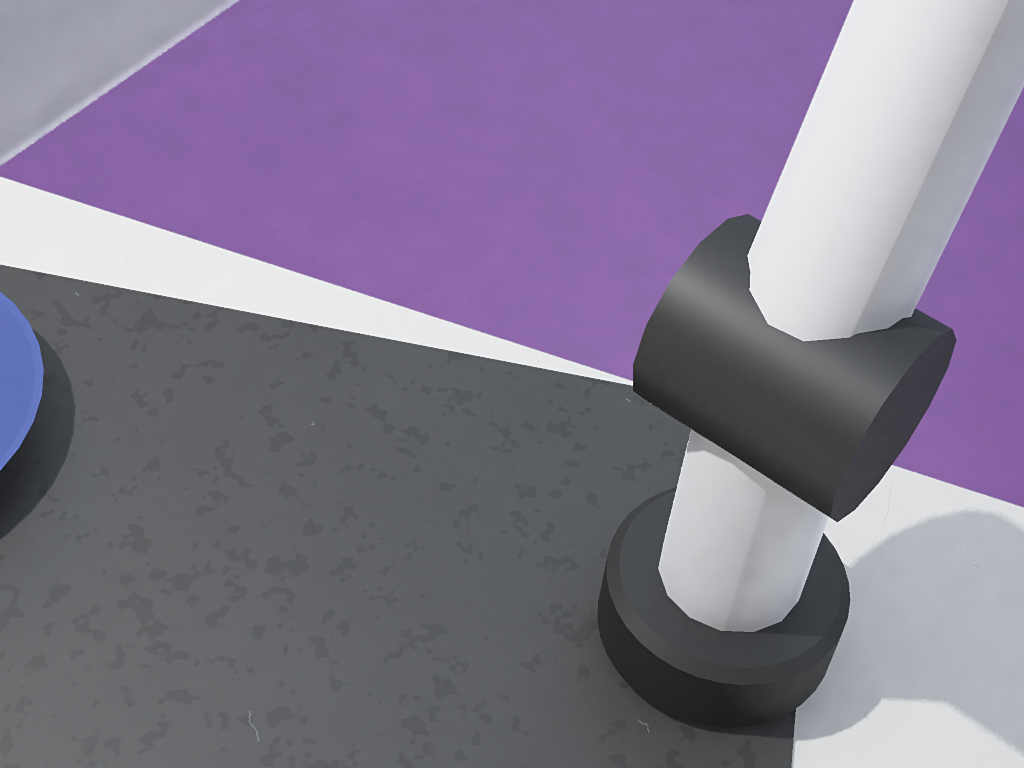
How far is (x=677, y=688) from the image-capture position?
0.528 metres

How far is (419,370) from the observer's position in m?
0.643

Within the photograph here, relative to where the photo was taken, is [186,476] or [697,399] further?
[186,476]

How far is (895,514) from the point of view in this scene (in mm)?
613

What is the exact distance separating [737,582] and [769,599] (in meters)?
0.016

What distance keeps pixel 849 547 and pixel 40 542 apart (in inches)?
11.75

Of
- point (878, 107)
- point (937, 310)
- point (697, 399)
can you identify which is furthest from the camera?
point (937, 310)

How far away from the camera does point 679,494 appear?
1.669ft

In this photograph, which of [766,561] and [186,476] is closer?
[766,561]

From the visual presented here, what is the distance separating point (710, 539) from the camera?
1.634ft

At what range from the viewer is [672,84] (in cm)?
207.3

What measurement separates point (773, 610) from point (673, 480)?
102mm

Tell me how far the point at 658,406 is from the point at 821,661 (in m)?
0.120

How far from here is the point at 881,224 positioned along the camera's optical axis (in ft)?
1.364

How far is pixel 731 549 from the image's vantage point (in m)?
0.496

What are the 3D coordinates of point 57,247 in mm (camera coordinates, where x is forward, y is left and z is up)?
(677, 193, 58)

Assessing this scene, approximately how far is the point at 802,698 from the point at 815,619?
0.030 meters

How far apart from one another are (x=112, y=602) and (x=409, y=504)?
0.113 meters

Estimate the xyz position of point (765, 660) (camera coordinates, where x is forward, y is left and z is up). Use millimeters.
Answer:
(520, -83, -90)

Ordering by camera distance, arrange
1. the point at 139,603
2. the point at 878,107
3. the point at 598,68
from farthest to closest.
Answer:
the point at 598,68 → the point at 139,603 → the point at 878,107

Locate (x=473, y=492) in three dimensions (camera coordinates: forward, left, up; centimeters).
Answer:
(60.3, 1.5, -4.1)

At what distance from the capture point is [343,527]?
0.587m

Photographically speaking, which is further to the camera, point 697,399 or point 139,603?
point 139,603
